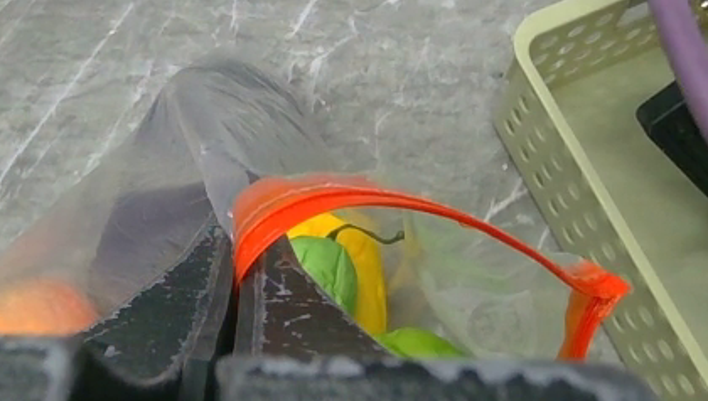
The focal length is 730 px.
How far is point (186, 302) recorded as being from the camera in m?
0.09

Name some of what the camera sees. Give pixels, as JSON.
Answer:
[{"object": "red-orange zipper", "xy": [311, 197]}, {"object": "clear zip-top bag", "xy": [226, 112]}]

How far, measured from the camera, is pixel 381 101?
395 mm

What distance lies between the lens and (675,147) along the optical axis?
29.4 centimetres

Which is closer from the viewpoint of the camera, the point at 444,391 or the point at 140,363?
the point at 444,391

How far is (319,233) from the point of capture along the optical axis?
285 mm

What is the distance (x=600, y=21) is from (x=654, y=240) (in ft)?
0.38

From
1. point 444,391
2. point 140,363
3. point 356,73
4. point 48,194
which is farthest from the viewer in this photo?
point 356,73

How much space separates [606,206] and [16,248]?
274 millimetres

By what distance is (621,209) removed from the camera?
386mm

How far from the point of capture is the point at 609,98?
40.2cm

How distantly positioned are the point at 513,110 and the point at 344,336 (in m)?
0.30

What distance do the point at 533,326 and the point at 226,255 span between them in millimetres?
280

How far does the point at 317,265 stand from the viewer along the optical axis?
10.68 inches

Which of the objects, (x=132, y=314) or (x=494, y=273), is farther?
(x=494, y=273)

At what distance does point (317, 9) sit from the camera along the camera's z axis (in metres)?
0.41

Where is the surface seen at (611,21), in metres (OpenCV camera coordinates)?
(0.119, -0.084, 0.346)

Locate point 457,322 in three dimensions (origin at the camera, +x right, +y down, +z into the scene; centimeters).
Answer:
(4.9, 5.8, 36.6)
